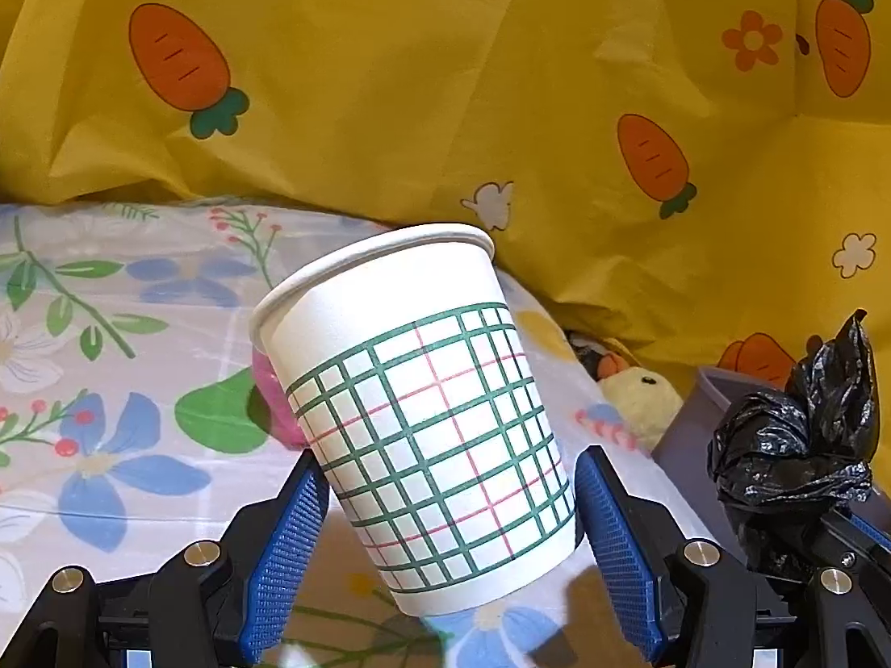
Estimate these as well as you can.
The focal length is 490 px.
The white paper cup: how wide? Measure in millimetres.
50

